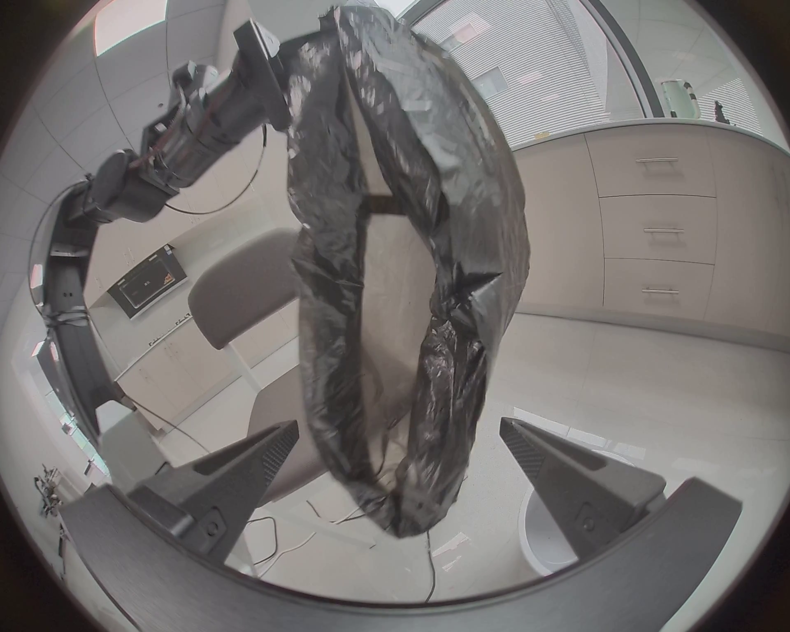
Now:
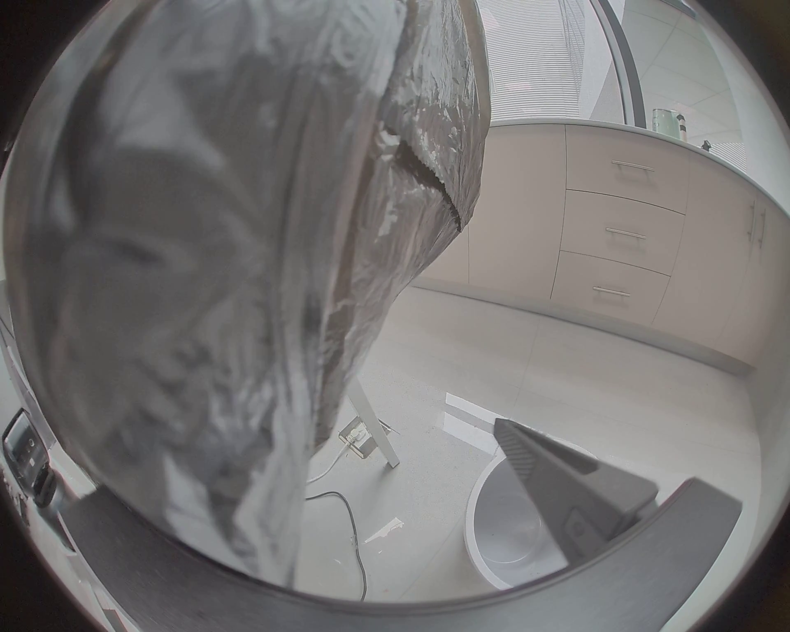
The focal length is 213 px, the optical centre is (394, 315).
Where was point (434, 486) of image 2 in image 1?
[499, 496]
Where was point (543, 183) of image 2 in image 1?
[576, 195]
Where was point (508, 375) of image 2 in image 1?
[566, 388]
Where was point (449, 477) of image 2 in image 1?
[511, 487]
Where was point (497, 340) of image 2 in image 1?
[555, 354]
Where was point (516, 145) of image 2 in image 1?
[543, 163]
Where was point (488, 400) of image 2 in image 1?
[548, 415]
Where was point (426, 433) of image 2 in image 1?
[491, 449]
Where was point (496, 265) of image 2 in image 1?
[546, 280]
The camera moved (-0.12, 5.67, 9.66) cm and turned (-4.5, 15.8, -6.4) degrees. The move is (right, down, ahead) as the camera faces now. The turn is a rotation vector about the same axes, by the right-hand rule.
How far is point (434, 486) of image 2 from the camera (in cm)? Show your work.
Match in image 1: (499, 496)
Lens distortion: too large to triangulate
Depth by eye ≈ 41.9 cm
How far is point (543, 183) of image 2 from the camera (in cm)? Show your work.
Match in image 1: (576, 195)
Lens distortion: too large to triangulate
Depth by eye ≈ 56.8 cm
